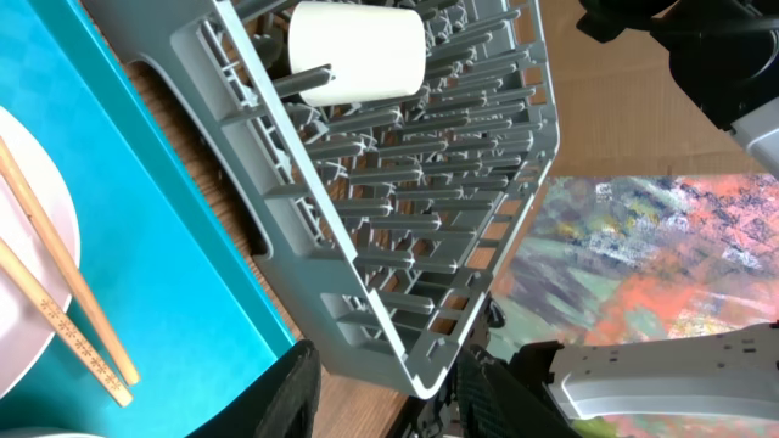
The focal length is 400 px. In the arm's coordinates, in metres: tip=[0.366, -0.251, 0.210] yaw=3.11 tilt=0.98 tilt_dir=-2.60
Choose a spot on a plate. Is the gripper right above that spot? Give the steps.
Plate: at (26, 329)
Going straight down, the gripper lands at: (98, 277)
Offset right in the image ≈ -0.033 m
Offset up in the image ≈ -0.020 m
Image right, in the arm's axes = (cos(yaw), sin(yaw)) = (cos(3.11), sin(3.11)) = (-1.000, 0.032)
Image up, in the arm's axes = (-sin(yaw), cos(yaw)) = (-0.032, -1.000)
Move = offset right × image right + offset up × image up = -0.033 × (-1.000, 0.032) + (-0.020) × (-0.032, -1.000) = (0.034, 0.019) m
New position = tip + move = (0.366, -0.251) + (0.034, 0.019) = (0.400, -0.232) m
Distance to move = √(0.034² + 0.019²) = 0.039 m
Lined up (within 0.02 m)? 0.039 ≥ 0.02, so no
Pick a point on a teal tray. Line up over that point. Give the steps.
Teal tray: at (203, 333)
Going straight down, the gripper lands at: (98, 277)
Offset right in the image ≈ 0.065 m
Offset up in the image ≈ -0.047 m
Image right, in the arm's axes = (cos(yaw), sin(yaw)) = (cos(3.11), sin(3.11)) = (-1.000, 0.032)
Image up, in the arm's axes = (-sin(yaw), cos(yaw)) = (-0.032, -1.000)
Move = offset right × image right + offset up × image up = 0.065 × (-1.000, 0.032) + (-0.047) × (-0.032, -1.000) = (-0.063, 0.049) m
New position = tip + move = (0.366, -0.251) + (-0.063, 0.049) = (0.303, -0.202) m
Distance to move = √((-0.063)² + 0.049²) = 0.080 m
Already lined up (within 0.02 m)? 0.080 ≥ 0.02, so no
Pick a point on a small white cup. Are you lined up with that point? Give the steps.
Small white cup: at (360, 38)
Going straight down, the gripper lands at: (98, 277)
Offset right in the image ≈ 0.118 m
Offset up in the image ≈ 0.157 m
Image right, in the arm's axes = (cos(yaw), sin(yaw)) = (cos(3.11), sin(3.11)) = (-1.000, 0.032)
Image up, in the arm's axes = (-sin(yaw), cos(yaw)) = (-0.032, -1.000)
Move = offset right × image right + offset up × image up = 0.118 × (-1.000, 0.032) + 0.157 × (-0.032, -1.000) = (-0.123, -0.153) m
New position = tip + move = (0.366, -0.251) + (-0.123, -0.153) = (0.243, -0.404) m
Distance to move = √((-0.123)² + (-0.153)²) = 0.196 m
Lined up (within 0.02 m)? 0.196 ≥ 0.02, so no
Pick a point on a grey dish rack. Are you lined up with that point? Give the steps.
Grey dish rack: at (377, 181)
Going straight down, the gripper lands at: (98, 277)
Offset right in the image ≈ 0.206 m
Offset up in the image ≈ 0.072 m
Image right, in the arm's axes = (cos(yaw), sin(yaw)) = (cos(3.11), sin(3.11)) = (-1.000, 0.032)
Image up, in the arm's axes = (-sin(yaw), cos(yaw)) = (-0.032, -1.000)
Move = offset right × image right + offset up × image up = 0.206 × (-1.000, 0.032) + 0.072 × (-0.032, -1.000) = (-0.208, -0.065) m
New position = tip + move = (0.366, -0.251) + (-0.208, -0.065) = (0.158, -0.316) m
Distance to move = √((-0.208)² + (-0.065)²) = 0.218 m
Lined up (within 0.02 m)? 0.218 ≥ 0.02, so no
